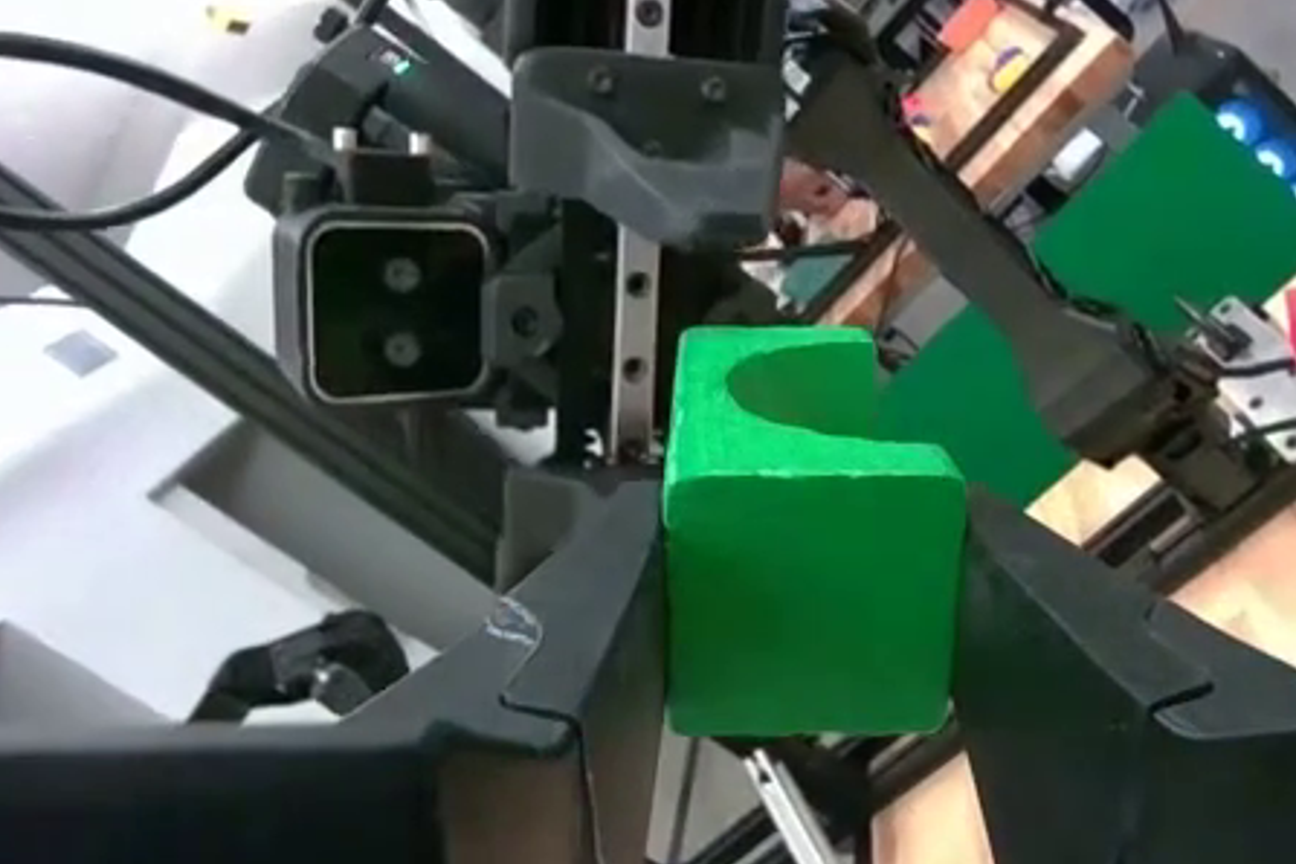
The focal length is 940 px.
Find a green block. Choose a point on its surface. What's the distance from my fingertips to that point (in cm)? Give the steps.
Where the fingertips would meet: pixel (819, 529), depth ≈ 10.9 cm
Green block: pixel (813, 511), depth ≈ 9.2 cm
Forward = object depth - fingertip depth = 9.2 - 10.9 = -1.7 cm
Right of the fingertips ≈ -0.2 cm
Down from the fingertips ≈ -0.5 cm
Distance = √(forward² + right² + down²) = √((-1.7)² + (-0.2)² + (-0.5)²) = 1.8 cm
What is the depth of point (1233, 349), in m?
0.654
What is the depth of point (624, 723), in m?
0.072
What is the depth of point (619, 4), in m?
0.209
